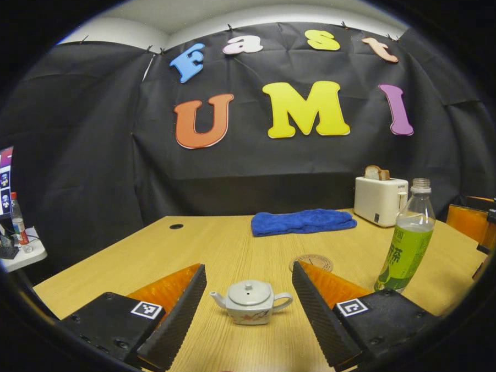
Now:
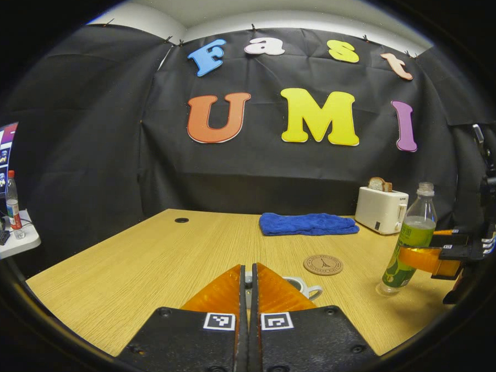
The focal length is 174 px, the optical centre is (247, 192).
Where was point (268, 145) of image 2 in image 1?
[256, 144]
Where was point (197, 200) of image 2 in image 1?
[194, 205]
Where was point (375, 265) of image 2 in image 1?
[370, 263]
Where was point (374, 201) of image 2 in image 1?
[371, 192]
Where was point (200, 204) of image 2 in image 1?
[197, 209]
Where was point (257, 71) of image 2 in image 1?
[238, 70]
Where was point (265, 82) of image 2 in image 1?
[247, 80]
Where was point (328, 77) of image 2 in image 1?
[310, 68]
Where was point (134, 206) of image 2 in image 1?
[134, 216]
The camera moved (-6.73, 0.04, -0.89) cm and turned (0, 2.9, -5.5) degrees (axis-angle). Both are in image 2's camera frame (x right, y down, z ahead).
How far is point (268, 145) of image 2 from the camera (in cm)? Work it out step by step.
In image 1: (256, 144)
Lens distortion: too large to triangulate
Estimated depth ≈ 71.0 cm
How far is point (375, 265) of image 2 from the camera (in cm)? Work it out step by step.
In image 1: (370, 263)
Lens distortion: too large to triangulate
Estimated depth ≈ 27.8 cm
